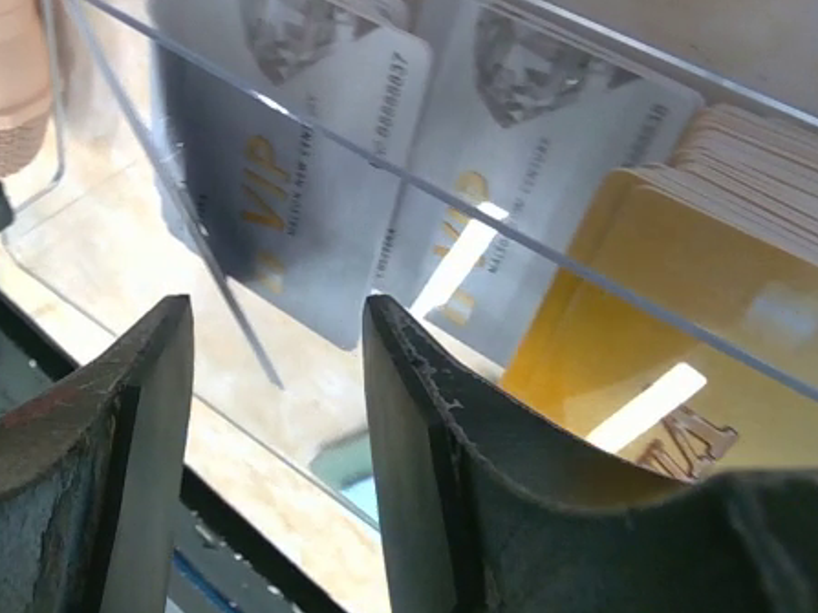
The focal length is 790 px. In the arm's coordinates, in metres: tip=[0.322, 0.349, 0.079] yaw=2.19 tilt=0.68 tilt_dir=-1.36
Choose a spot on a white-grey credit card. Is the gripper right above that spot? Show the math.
White-grey credit card: at (548, 116)
Going straight down, the gripper lands at: (361, 233)
Offset right in the picture ≈ 0.028 m
Offset up in the picture ≈ 0.028 m
Picture right, in the arm's axes = (cos(yaw), sin(yaw)) = (cos(2.19), sin(2.19)) = (-0.580, 0.814)
Picture up, in the arm's axes = (-sin(yaw), cos(yaw)) = (-0.814, -0.580)
Move = offset right × picture right + offset up × picture up = 0.028 × (-0.580, 0.814) + 0.028 × (-0.814, -0.580) = (-0.039, 0.007) m
Target = tip + move = (0.322, 0.349) + (-0.039, 0.007) = (0.283, 0.356) m
Distance to move = √((-0.039)² + 0.007²) = 0.040 m
Lined up (within 0.02 m)? 0.040 ≥ 0.02, so no
